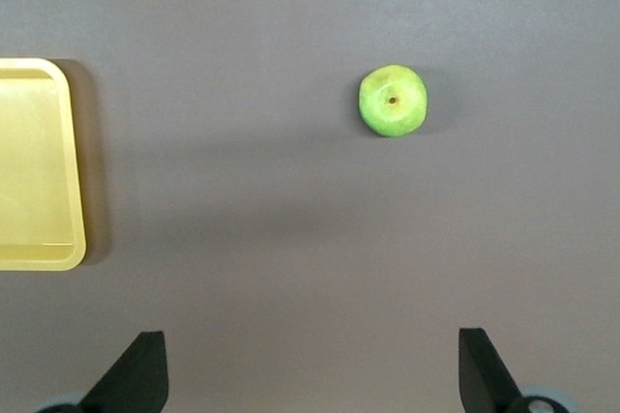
The horizontal direction the green apple must move in the image to reach the tray at x=7, y=213 is left.
The way the green apple must go, vertically in the frame, to land at the tray at x=7, y=213 is down.
